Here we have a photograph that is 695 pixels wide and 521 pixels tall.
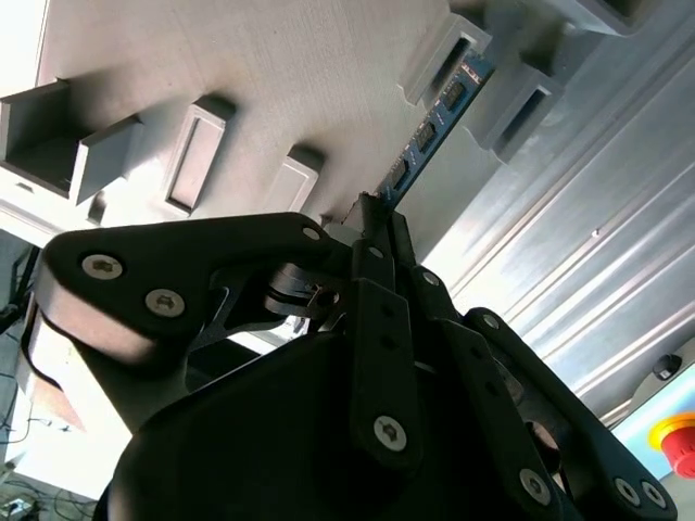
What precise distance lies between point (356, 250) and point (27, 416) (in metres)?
1.860

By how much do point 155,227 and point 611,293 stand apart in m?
0.245

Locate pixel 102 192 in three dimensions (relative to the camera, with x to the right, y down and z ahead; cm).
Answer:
(-13.6, -3.6, 23.8)

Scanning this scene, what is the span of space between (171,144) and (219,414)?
0.587 ft

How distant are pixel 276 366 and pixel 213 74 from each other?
159 millimetres

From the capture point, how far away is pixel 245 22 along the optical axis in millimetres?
179

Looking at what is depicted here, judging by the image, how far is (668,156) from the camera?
19.9 centimetres

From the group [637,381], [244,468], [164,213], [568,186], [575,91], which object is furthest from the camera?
[637,381]

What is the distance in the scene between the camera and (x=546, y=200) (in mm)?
216

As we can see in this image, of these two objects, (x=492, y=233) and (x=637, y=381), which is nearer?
(x=492, y=233)

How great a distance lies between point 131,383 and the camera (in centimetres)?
7.4

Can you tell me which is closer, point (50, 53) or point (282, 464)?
point (282, 464)

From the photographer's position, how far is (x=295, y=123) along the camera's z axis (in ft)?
0.656

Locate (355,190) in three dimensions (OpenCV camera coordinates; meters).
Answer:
(0.005, -0.033, 0.216)

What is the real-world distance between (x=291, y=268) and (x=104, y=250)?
0.141ft

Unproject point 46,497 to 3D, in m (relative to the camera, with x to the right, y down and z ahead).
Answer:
(-1.466, 1.176, 2.079)

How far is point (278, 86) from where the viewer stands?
0.628 feet

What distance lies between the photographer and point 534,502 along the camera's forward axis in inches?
2.51

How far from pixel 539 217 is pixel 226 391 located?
19.8 cm

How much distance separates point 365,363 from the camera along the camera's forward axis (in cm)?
7.7

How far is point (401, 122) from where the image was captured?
196 mm

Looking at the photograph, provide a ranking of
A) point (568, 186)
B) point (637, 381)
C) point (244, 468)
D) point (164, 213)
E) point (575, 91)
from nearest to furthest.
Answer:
point (244, 468) < point (575, 91) < point (568, 186) < point (164, 213) < point (637, 381)

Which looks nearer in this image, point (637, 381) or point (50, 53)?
point (50, 53)
